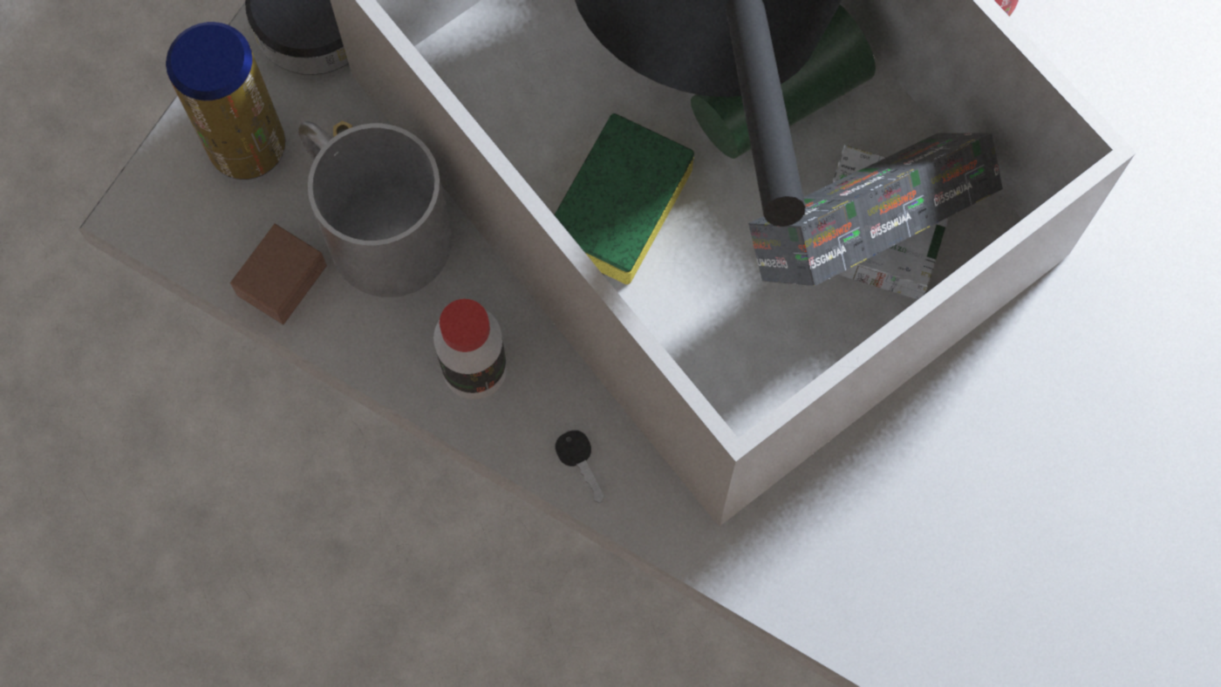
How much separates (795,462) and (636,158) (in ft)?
0.74

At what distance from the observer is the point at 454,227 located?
50.40 inches

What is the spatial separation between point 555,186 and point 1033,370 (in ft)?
1.11

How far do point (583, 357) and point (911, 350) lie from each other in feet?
0.72

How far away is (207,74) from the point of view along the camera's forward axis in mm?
1167

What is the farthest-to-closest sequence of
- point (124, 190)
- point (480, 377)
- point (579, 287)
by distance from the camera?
point (124, 190), point (480, 377), point (579, 287)

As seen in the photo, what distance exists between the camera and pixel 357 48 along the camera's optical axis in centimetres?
123.5

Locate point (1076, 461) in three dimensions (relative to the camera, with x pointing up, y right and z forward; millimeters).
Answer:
(-76, 300, 1231)

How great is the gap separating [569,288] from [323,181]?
0.612ft

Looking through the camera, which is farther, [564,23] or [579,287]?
[564,23]

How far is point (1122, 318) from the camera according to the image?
1260 mm

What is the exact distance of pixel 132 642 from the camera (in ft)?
6.44

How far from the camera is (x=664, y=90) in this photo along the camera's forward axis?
130.7 cm

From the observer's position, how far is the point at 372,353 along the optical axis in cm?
125.3

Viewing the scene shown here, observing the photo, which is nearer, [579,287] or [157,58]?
[579,287]

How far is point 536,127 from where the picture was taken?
1.30m

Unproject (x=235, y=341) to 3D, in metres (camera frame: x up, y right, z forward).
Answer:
(0.002, -0.404, 2.063)

